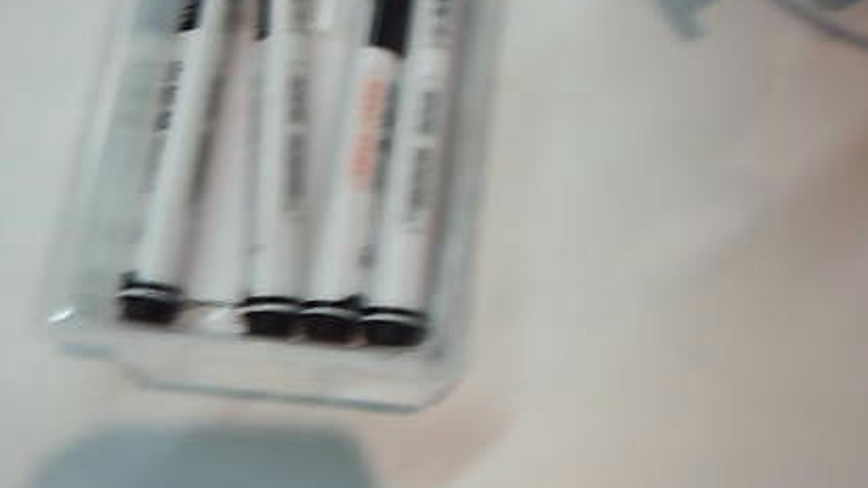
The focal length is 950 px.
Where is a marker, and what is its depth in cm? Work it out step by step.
Location: (196, 74)
Edges: (162, 74), (222, 86)
Apparent span = sqrt((222 - 162)^2 + (86 - 74)^2) = 61 px
Actual span ≈ 1.7 cm
Depth = focal length * actual span / apparent span = 950 * 1.7 / 61 = 26.5 cm
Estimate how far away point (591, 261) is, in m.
0.26
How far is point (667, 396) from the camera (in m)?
0.25
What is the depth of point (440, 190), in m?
0.25
